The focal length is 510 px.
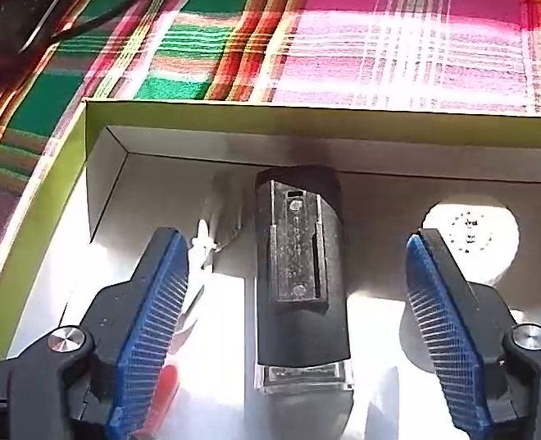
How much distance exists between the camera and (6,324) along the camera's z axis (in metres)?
0.148

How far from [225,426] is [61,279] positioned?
0.255 feet

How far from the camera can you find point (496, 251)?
0.405 feet

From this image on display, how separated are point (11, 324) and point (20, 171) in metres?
0.095

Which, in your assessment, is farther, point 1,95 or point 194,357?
point 1,95

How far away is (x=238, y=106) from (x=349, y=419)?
98 millimetres

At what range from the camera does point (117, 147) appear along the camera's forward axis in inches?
7.55

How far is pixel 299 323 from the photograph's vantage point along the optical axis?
0.425ft

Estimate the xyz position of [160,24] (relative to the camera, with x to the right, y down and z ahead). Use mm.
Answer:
(-56, -95, 233)

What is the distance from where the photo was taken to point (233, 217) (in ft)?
0.562

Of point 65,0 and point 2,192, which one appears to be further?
point 65,0

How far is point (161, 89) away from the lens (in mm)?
211

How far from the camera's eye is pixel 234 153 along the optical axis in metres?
0.174

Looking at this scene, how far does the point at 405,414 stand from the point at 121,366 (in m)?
0.085

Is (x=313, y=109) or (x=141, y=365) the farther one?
(x=313, y=109)

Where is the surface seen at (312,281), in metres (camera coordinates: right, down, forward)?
(0.011, 0.016, 0.133)

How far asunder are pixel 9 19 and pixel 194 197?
195 mm

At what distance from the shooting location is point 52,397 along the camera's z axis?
70 mm

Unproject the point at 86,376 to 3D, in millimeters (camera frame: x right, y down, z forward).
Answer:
(-31, 28, 80)

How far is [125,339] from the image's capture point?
0.085 meters

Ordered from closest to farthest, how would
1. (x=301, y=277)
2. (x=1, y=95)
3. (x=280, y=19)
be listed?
1. (x=301, y=277)
2. (x=280, y=19)
3. (x=1, y=95)

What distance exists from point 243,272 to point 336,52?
96mm

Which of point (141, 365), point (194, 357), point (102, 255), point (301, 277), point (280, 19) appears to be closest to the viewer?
point (141, 365)
